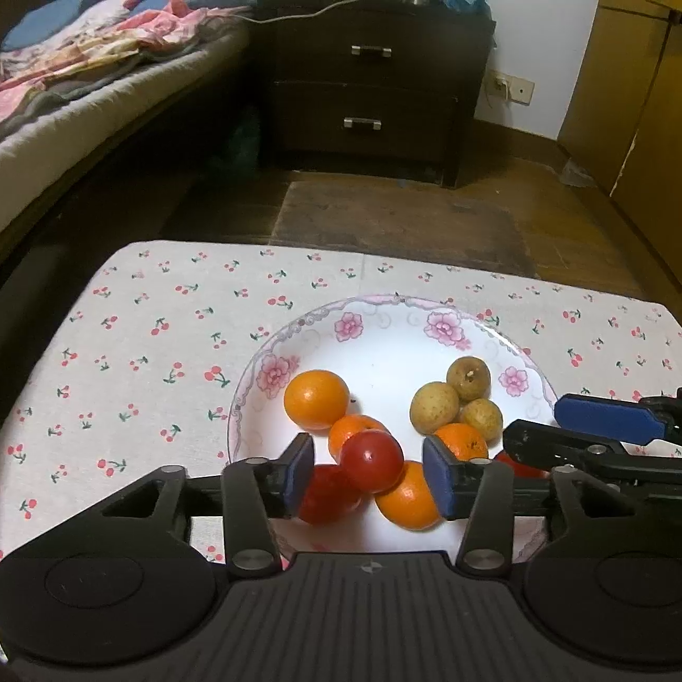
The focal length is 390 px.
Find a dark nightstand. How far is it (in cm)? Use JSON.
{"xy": [367, 86], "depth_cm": 78.5}
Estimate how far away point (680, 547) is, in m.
0.049
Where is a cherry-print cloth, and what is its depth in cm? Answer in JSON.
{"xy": [131, 389], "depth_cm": 22.3}
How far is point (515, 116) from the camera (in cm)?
115.0
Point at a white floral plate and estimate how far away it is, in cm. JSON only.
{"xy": [387, 347], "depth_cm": 25.6}
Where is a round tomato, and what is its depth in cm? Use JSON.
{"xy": [370, 455], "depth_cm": 16.5}
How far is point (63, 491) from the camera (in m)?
0.169
